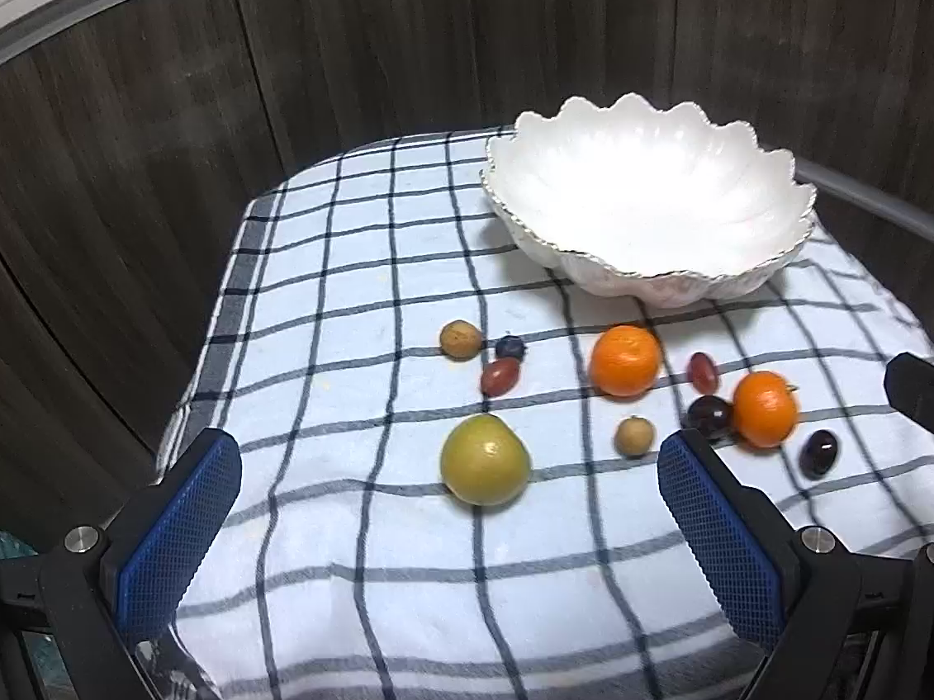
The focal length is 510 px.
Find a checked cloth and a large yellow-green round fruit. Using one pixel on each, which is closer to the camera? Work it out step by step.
Checked cloth: at (374, 637), depth ~ 20.0 cm
Large yellow-green round fruit: at (485, 458), depth ~ 23.5 cm
Depths: 20.0 < 23.5
Closer to the camera: checked cloth
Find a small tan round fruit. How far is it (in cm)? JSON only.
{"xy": [636, 432], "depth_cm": 25.9}
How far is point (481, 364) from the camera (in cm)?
33.3
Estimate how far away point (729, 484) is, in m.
0.083
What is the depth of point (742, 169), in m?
0.417
